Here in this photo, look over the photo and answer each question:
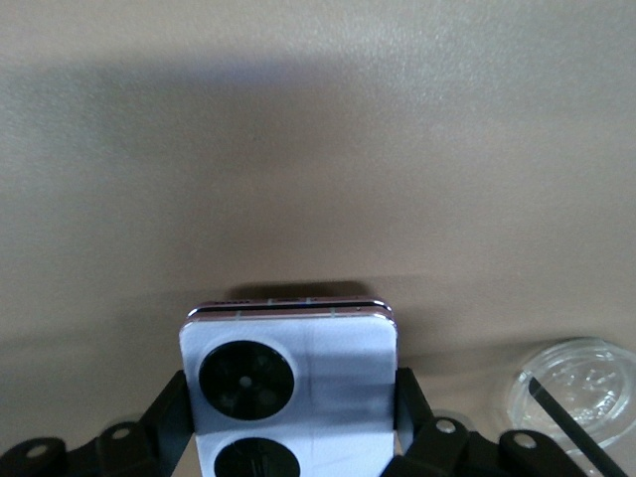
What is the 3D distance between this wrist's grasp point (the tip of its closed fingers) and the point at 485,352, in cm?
8.4

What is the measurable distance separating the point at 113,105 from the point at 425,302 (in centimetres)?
13.7

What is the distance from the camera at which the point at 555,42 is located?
12.5 centimetres

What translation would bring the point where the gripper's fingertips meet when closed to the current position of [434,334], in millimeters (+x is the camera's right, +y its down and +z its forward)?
(60, -19, 1)

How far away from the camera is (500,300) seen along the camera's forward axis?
16.0 cm

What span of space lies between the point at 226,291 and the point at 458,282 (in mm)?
94

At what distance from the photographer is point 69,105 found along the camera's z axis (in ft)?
0.421

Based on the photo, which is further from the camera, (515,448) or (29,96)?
(29,96)

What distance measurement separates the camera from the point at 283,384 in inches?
5.35

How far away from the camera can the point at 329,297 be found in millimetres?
144

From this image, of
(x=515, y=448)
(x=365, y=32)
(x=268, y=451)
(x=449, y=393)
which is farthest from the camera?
(x=449, y=393)

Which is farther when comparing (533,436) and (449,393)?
(449,393)

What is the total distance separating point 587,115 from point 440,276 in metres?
0.077

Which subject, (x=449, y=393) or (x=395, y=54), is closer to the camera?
(x=395, y=54)

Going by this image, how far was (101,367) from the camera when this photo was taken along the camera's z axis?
16.6 cm

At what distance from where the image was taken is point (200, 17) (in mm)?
120

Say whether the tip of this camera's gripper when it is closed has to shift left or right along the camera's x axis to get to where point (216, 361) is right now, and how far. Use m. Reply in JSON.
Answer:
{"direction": "left", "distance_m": 0.025}

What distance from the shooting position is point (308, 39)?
12.3 centimetres

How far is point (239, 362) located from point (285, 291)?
3.4 cm

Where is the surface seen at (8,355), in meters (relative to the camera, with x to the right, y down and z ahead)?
(-0.133, 0.049, 0.162)

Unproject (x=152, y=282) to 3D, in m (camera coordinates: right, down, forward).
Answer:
(-0.067, 0.017, 0.152)

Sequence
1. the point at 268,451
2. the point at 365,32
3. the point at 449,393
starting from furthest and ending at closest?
the point at 449,393
the point at 268,451
the point at 365,32

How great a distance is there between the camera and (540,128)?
13.5 centimetres

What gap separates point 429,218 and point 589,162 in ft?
0.201

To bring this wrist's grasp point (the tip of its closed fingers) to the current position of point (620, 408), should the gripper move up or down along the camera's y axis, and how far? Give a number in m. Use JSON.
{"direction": "down", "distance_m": 0.019}

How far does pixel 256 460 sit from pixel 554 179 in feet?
0.502

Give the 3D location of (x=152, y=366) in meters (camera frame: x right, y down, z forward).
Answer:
(-0.073, 0.055, 0.167)
